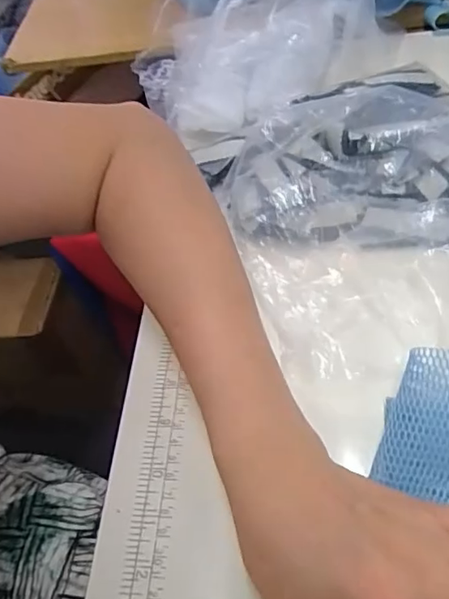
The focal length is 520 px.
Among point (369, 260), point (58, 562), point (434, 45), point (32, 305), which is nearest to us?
point (369, 260)

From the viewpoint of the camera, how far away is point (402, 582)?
20.6 cm

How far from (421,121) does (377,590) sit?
1.057 ft

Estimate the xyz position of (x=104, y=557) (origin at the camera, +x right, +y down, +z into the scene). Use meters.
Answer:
(-0.064, 0.140, 0.289)

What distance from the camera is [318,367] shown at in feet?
1.000

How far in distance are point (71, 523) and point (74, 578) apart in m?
0.047

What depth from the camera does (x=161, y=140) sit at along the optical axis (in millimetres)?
322

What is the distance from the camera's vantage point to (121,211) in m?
0.306

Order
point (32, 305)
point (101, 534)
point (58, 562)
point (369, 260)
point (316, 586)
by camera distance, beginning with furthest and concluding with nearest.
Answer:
point (32, 305) → point (58, 562) → point (369, 260) → point (101, 534) → point (316, 586)

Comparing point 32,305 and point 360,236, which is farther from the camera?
point 32,305

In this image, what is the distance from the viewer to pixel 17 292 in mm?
694

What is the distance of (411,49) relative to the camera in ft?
1.623

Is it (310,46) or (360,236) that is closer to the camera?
(360,236)

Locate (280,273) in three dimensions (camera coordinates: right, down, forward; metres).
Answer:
(0.039, -0.017, 0.351)

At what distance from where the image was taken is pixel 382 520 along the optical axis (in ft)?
0.757

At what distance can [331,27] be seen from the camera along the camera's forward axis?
0.490 metres

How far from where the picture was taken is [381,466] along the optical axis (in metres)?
0.269

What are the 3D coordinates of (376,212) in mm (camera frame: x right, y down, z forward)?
(111, -63, 373)

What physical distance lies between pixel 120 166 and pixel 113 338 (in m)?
0.442

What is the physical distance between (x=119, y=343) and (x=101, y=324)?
0.114 ft

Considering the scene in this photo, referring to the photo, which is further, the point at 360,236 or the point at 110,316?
the point at 110,316

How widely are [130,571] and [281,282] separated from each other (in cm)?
19.2
